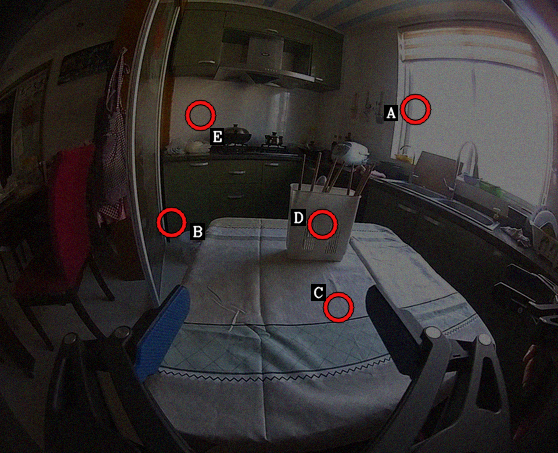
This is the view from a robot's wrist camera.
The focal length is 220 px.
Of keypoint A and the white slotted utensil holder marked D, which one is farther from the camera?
keypoint A
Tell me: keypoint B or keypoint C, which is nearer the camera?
keypoint C
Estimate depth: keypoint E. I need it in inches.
76.0
